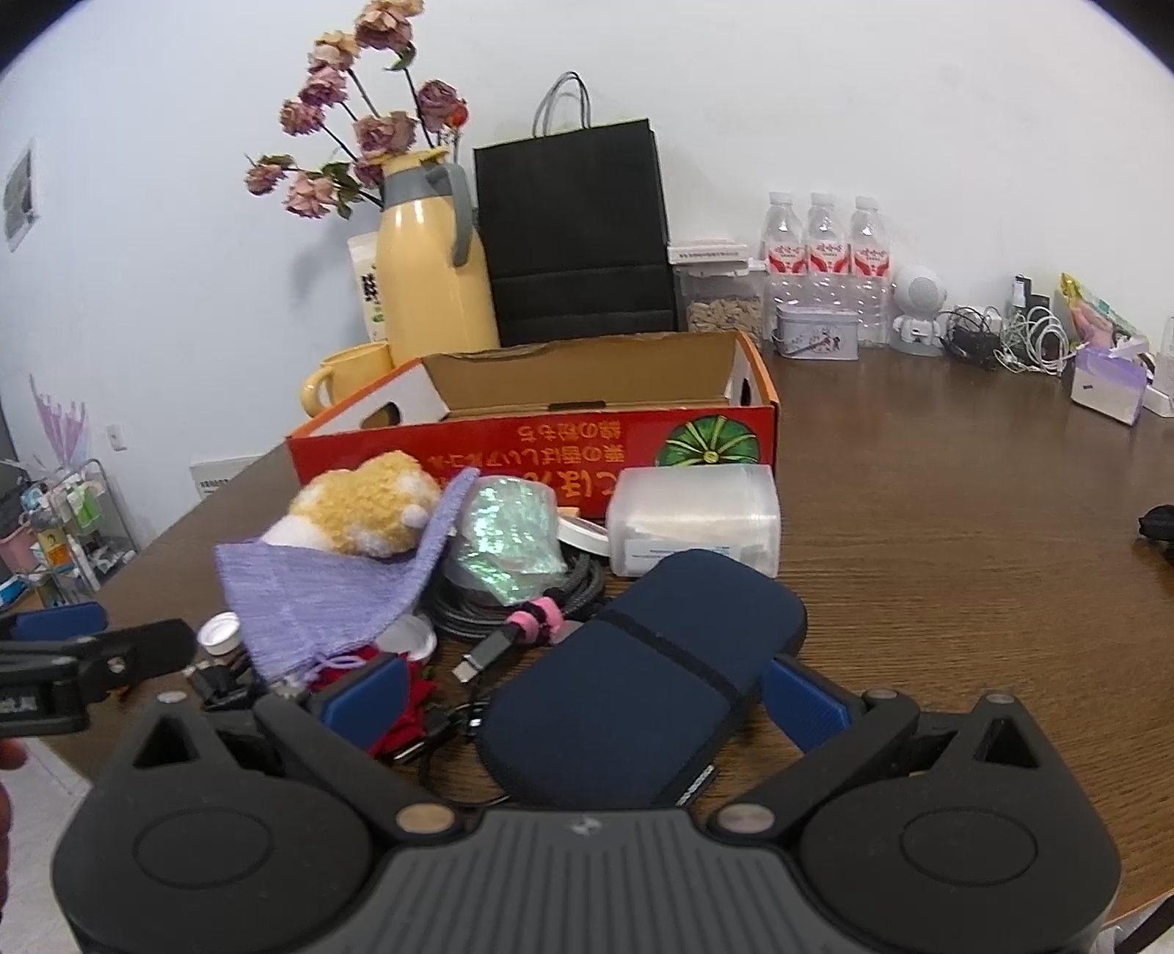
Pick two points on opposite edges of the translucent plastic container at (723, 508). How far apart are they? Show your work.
True span ≈ 8.4 cm
Edge pixels: (607, 519), (781, 520)
Apparent span = √((781 - 607)² + (520 - 519)²) = 174 px
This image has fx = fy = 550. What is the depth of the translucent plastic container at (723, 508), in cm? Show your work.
Distance from the camera = focal length · true span / apparent span = 550 · 8.4 / 174 = 26.6 cm
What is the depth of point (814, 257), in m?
0.638
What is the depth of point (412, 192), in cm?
53.1
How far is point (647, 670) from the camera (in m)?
0.184
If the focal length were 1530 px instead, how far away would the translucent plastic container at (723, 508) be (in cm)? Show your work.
Distance from the camera = focal length · true span / apparent span = 1530 · 8.4 / 174 = 73.9 cm
